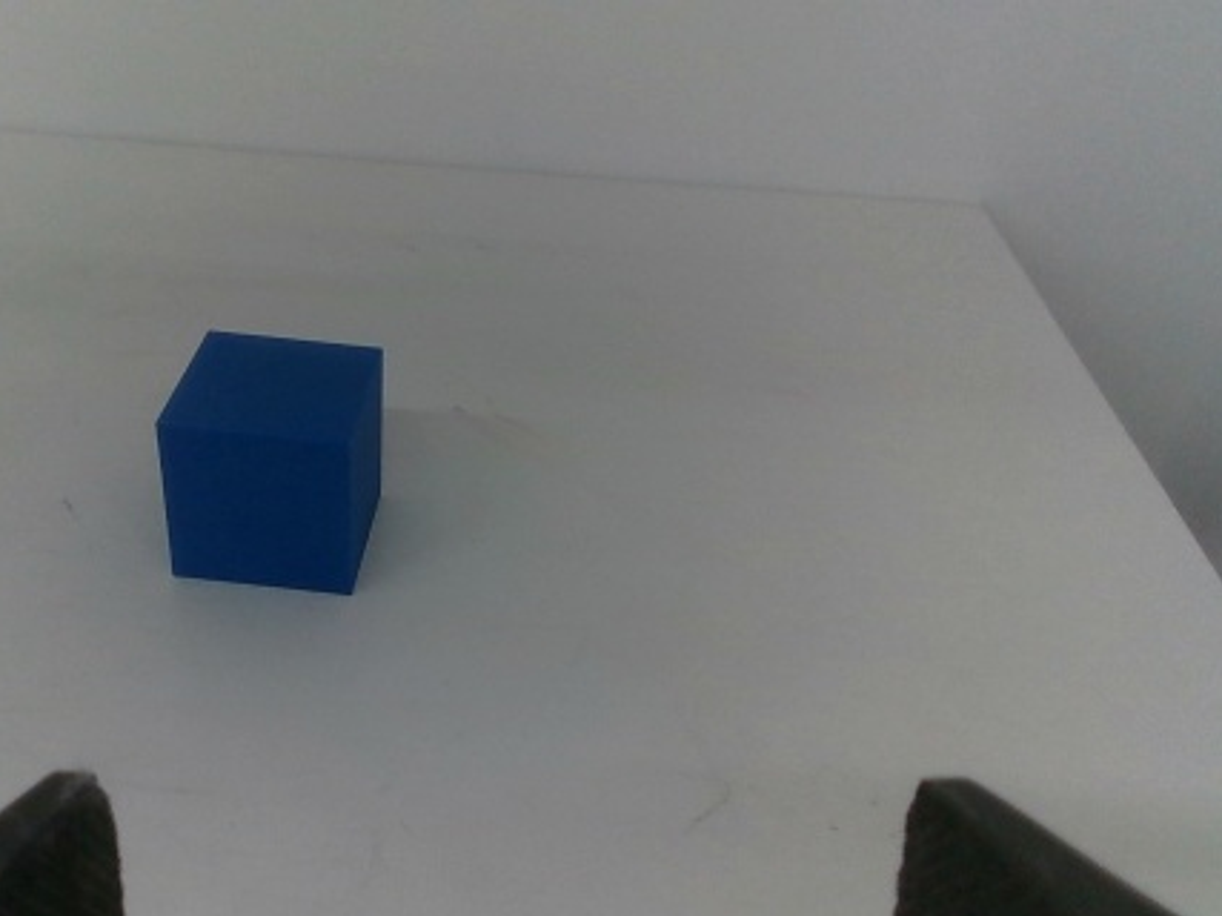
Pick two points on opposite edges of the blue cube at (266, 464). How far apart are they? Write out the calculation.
True size: about 7.2 cm
Endpoints: (254, 585), (280, 337)
Apparent size = sqrt((280 - 254)^2 + (585 - 337)^2) = 249 px
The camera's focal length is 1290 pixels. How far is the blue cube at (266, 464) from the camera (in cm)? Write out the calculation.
Distance = focal length * true size / apparent size = 1290 * 7.2 / 249 = 37.3 cm
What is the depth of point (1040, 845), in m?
0.10
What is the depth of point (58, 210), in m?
0.56
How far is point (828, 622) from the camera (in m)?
0.37
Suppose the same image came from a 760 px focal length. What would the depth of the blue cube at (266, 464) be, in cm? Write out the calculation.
Distance = focal length * true size / apparent size = 760 * 7.2 / 249 = 22.0 cm
